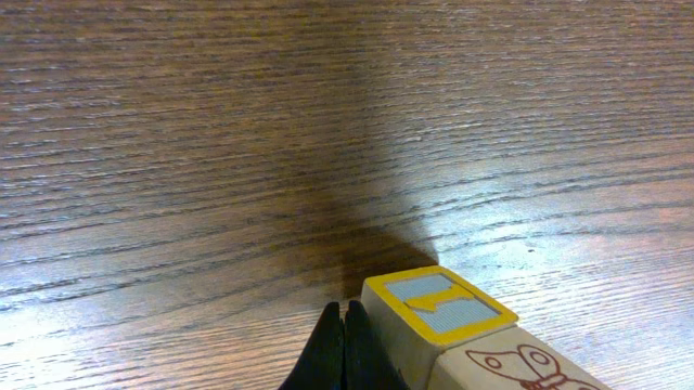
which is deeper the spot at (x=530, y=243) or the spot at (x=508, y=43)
Farther: the spot at (x=530, y=243)
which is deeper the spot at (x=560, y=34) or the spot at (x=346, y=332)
Farther: the spot at (x=560, y=34)
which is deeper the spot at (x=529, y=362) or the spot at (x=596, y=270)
Farther: the spot at (x=596, y=270)
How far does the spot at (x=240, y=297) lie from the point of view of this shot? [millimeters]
That's 98 mm.
